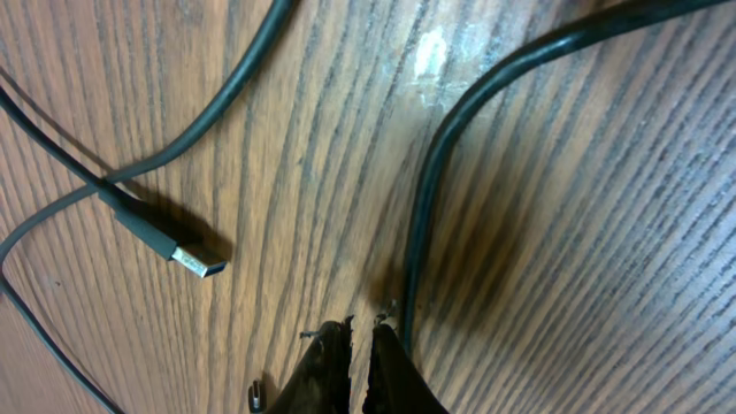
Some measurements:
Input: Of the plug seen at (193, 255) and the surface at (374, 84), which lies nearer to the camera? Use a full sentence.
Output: Between the surface at (374, 84) and the plug seen at (193, 255), the nearer to the camera turns out to be the surface at (374, 84).
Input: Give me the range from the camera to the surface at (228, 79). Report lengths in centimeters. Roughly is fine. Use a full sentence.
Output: Measured from the camera, the surface at (228, 79) is 9 cm away.
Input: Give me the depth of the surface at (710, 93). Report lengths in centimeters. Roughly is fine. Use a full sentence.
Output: Measured from the camera, the surface at (710, 93) is 6 cm away.
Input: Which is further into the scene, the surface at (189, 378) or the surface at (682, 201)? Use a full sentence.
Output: Of the surface at (189, 378) and the surface at (682, 201), the one sitting further away is the surface at (189, 378).
